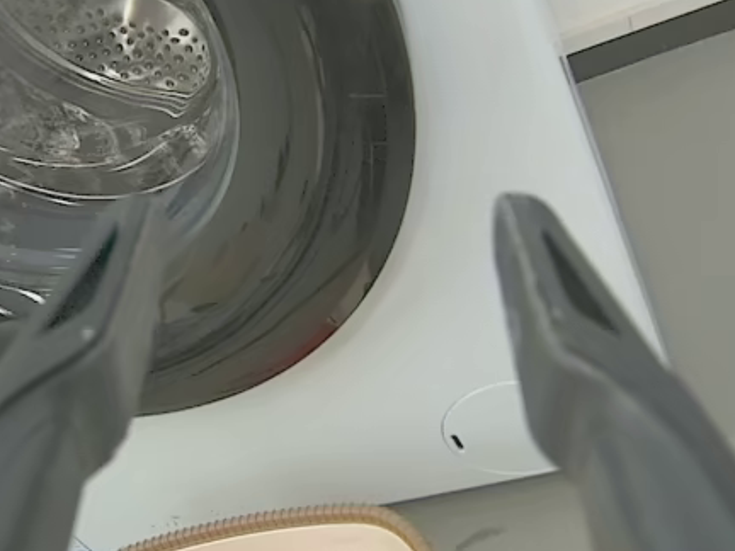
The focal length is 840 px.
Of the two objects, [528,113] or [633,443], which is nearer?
[633,443]

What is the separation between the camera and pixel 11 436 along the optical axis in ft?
0.25

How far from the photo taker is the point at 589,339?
8.9 centimetres

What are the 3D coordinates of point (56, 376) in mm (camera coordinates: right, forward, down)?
(-31, 84, 10)

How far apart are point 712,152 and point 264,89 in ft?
2.10

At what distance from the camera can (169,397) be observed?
58.6 cm

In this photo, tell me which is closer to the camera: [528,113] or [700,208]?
[528,113]

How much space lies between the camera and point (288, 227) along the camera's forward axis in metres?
0.49

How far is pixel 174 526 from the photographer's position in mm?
763

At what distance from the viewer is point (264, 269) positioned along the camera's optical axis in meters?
0.51

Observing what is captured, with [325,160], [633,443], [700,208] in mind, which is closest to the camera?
[633,443]

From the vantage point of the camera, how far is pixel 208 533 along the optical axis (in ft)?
2.03

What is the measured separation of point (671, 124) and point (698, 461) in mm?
973

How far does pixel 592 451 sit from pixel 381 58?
0.34 m

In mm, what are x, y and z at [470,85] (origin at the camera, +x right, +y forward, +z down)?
(55, 456, -104)

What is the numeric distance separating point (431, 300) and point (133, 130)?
0.23 meters

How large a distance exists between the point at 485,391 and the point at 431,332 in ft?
0.23

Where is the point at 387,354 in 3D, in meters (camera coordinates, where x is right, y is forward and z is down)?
(0.012, 0.602, 0.054)

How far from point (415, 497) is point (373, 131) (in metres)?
0.38

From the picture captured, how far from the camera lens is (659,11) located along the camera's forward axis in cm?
102.6

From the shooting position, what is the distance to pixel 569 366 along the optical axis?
0.09 metres

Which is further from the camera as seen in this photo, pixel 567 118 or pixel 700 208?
pixel 700 208

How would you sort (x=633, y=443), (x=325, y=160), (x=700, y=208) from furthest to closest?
1. (x=700, y=208)
2. (x=325, y=160)
3. (x=633, y=443)
